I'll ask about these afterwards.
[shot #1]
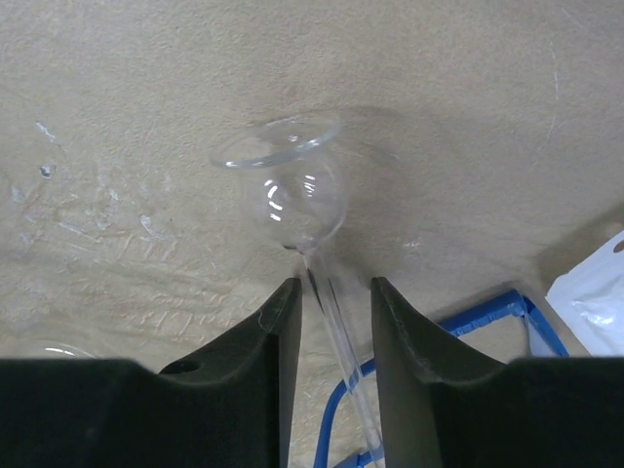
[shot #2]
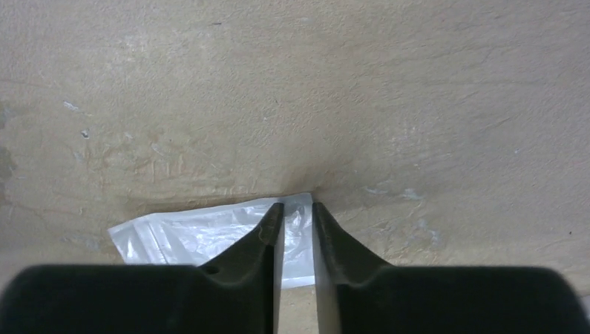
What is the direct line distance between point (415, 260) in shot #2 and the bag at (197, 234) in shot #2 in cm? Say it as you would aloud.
Eleven centimetres.

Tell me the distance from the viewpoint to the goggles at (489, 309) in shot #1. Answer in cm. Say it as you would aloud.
Fifteen centimetres.

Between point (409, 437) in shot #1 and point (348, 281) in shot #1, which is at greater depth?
Point (348, 281) in shot #1.

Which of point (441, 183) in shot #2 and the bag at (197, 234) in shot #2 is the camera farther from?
The bag at (197, 234) in shot #2.

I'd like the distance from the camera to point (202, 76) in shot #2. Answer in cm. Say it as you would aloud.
Twelve centimetres.

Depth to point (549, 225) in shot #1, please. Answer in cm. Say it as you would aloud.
Fourteen centimetres.

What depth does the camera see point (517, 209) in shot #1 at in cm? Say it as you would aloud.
Fourteen centimetres.

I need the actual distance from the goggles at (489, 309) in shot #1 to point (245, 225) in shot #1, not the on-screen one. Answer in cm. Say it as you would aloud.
Nine centimetres.

